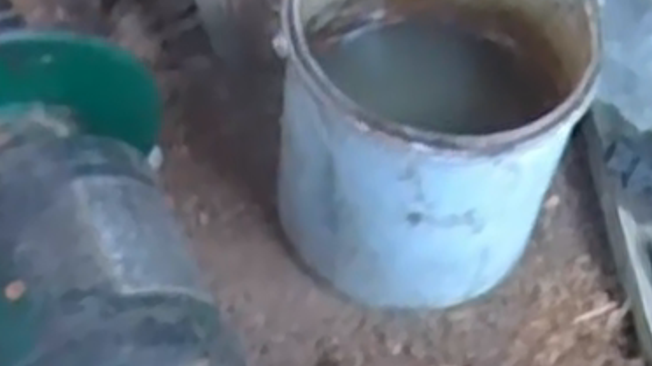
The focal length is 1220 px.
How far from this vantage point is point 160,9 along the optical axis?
2.975 feet

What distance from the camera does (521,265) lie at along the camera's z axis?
0.803 m

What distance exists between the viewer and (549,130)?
25.71 inches

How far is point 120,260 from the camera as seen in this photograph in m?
0.574

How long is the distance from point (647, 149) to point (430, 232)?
0.199 m

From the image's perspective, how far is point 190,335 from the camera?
0.563 metres

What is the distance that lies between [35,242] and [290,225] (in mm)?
240

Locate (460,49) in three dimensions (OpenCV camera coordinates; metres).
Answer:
(0.087, -0.086, 0.790)

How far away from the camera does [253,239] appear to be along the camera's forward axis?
806mm

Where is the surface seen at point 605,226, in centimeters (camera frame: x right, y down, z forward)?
(18.9, 3.0, 81.6)

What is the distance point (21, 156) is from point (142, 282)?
9.5 cm

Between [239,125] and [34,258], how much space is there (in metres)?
0.326

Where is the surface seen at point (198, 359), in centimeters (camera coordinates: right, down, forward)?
(-5.9, 8.2, 56.5)

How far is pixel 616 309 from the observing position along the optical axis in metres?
0.775

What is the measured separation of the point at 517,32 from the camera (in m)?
0.783

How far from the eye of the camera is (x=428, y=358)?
0.759 m
